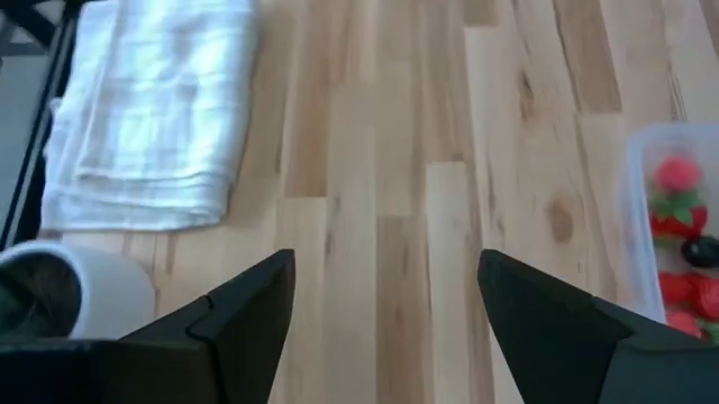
which closer to fingertip, the red berry located at (675, 285) or the white cloth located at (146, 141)
(A) the white cloth
(B) the red berry
Answer:
B
How far do the fingertips need to slide left or right to match up with the red strawberry located at (677, 177)?
(A) left 0.232 metres
(B) right 0.232 metres
Answer:
B
